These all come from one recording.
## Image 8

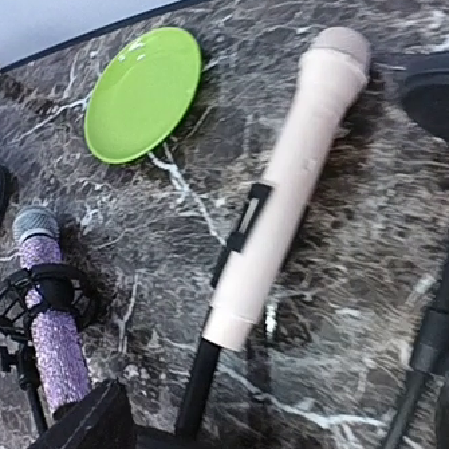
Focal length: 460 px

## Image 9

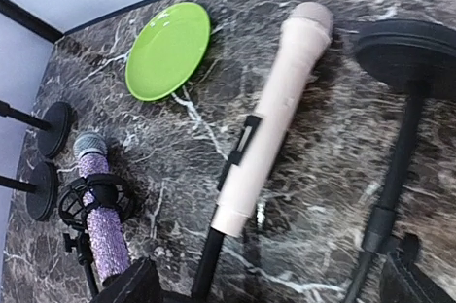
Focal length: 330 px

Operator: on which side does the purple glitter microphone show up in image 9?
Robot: left
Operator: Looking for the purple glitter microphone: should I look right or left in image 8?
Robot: left
